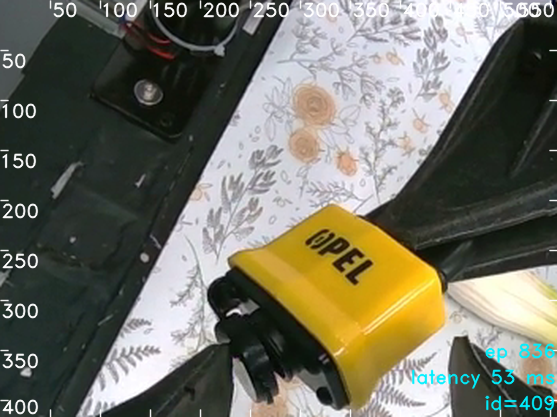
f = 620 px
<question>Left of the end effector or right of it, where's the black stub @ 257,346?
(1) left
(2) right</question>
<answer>(1)</answer>
